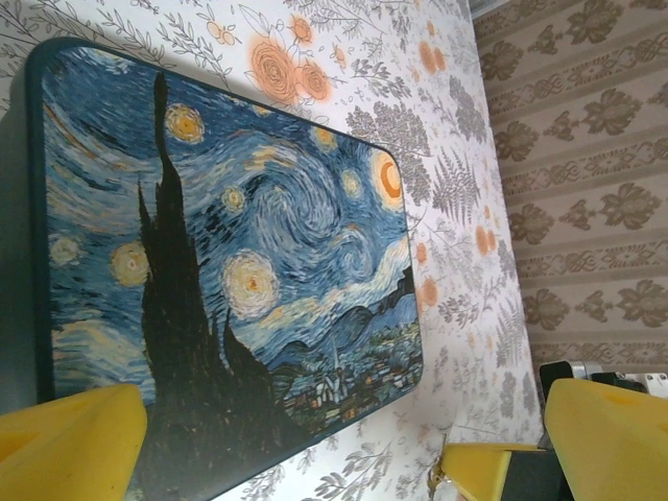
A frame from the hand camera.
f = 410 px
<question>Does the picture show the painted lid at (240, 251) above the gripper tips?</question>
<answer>yes</answer>
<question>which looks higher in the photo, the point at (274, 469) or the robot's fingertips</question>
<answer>the robot's fingertips</answer>
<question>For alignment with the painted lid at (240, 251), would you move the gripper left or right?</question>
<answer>left</answer>
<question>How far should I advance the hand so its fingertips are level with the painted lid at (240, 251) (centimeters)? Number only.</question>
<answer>5.2</answer>
